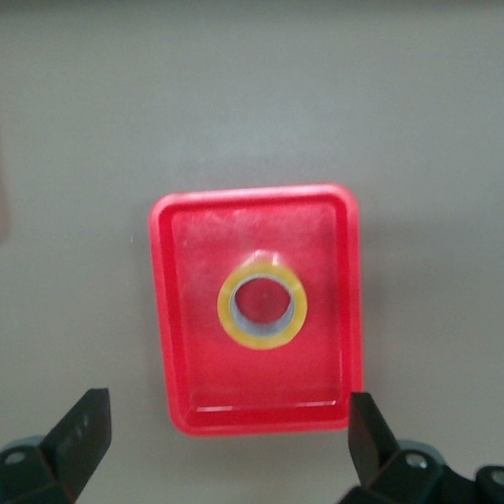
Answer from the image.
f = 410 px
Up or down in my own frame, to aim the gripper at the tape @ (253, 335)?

For pointing at the tape @ (253, 335), the required vertical shift in the end effector's frame is down.

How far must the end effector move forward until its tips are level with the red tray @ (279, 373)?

Projected onto the approach axis, the distance from the fingertips to the red tray @ (279, 373) comes to 0.396 metres.

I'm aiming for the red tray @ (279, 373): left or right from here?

Aligning the TCP with the red tray @ (279, 373) requires a shift to the right.

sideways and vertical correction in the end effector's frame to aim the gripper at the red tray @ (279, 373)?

The in-plane displacement from the gripper axis to the red tray @ (279, 373) amounts to 0.043 metres to the right and 0.157 metres down.

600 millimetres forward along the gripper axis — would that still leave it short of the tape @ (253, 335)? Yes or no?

No.

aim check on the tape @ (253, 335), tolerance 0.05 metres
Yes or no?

No.

